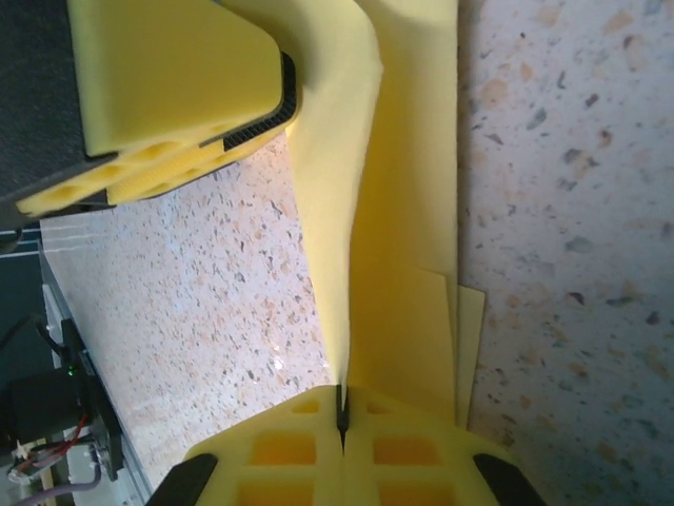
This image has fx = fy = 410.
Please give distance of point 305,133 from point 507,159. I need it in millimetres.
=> Around 50 millimeters
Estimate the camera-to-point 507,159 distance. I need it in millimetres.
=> Around 69 millimeters
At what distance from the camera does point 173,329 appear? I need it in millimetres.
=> Around 210 millimeters
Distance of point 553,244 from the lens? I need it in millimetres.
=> Around 65 millimeters
